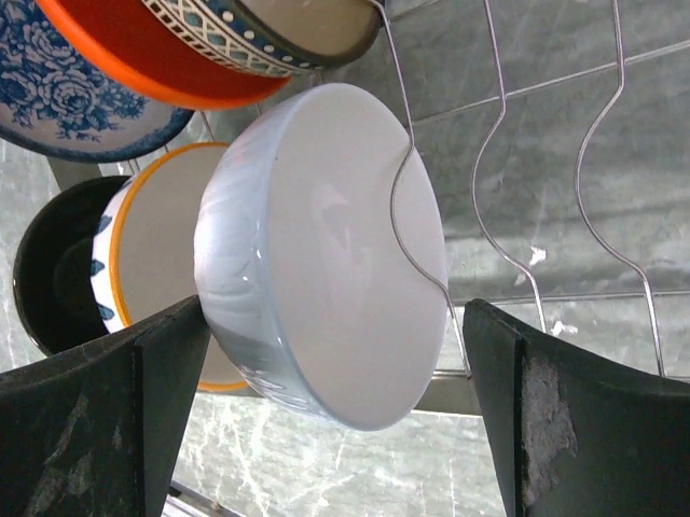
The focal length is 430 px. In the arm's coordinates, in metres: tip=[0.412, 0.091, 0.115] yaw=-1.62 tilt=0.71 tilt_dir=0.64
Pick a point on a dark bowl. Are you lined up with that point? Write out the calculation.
Dark bowl: pixel (54, 269)
Going straight down, the gripper lands at: (344, 303)
Offset right in the image ≈ -0.196 m
Offset up in the image ≈ -0.027 m, ignoring height (the point only appears above the landing spot because of the viewpoint)
Image right, in the arm's axes = (cos(yaw), sin(yaw)) = (cos(-1.62), sin(-1.62)) = (-0.049, -0.999)
Image up, in the arm's axes = (-sin(yaw), cos(yaw)) = (0.999, -0.049)
Move = offset right × image right + offset up × image up = -0.196 × (-0.049, -0.999) + (-0.027) × (0.999, -0.049) = (-0.017, 0.197) m
New position = tip + move = (0.412, 0.091) + (-0.017, 0.197) = (0.395, 0.288) m
Length of the move = √((-0.017)² + 0.197²) = 0.198 m
Lined up (within 0.02 m)? 0.198 ≥ 0.02, so no
